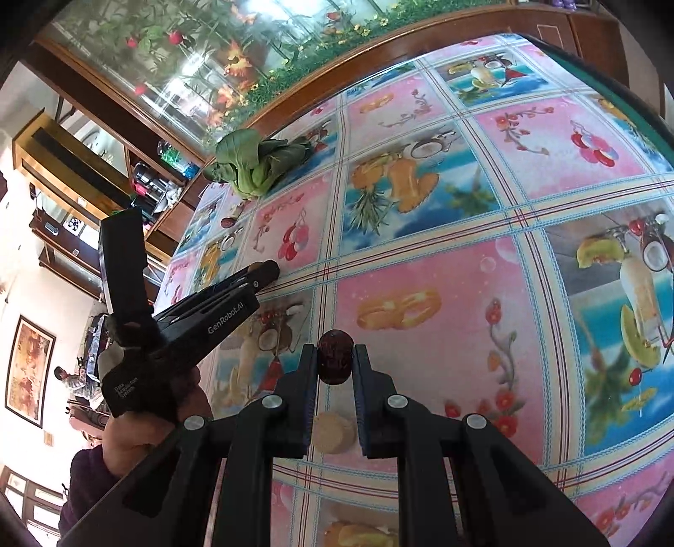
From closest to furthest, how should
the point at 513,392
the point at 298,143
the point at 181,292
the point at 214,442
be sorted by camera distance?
the point at 214,442, the point at 513,392, the point at 298,143, the point at 181,292

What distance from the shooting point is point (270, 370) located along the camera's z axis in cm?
18.7

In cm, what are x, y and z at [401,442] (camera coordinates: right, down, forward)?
(1.9, 4.6, 6.4)

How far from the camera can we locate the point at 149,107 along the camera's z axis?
2.880 feet

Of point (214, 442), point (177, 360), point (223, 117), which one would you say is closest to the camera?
point (214, 442)

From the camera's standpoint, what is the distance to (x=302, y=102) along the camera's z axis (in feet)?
2.971

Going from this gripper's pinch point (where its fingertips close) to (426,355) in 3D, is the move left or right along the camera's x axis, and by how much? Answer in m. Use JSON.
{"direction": "right", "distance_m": 0.047}

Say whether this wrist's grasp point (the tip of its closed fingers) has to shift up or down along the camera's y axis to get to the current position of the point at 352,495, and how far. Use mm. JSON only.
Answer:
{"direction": "down", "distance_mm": 80}

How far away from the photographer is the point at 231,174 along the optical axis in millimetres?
317

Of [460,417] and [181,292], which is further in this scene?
[181,292]

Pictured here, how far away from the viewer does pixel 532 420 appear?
79 millimetres

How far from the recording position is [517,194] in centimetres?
12.9

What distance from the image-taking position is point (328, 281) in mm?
192

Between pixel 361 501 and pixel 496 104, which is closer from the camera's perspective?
pixel 361 501

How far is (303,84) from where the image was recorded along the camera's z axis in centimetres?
83.5

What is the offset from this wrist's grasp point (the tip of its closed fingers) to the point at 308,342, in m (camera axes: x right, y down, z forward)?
(-0.019, 0.004, 0.048)

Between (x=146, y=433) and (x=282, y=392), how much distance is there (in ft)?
0.300

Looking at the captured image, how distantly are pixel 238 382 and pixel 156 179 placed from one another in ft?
5.976

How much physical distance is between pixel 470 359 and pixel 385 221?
0.377 feet

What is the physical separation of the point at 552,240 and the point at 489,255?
0.137 feet

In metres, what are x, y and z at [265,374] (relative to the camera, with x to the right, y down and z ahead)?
(-0.053, 0.069, 0.188)

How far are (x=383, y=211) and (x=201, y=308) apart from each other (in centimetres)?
14.9

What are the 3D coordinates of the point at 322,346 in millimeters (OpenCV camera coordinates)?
(-5, 29, 117)

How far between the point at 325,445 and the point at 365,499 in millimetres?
40

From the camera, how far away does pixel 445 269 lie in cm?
14.1

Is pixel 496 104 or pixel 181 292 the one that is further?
pixel 181 292

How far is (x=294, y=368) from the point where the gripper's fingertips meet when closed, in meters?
0.058
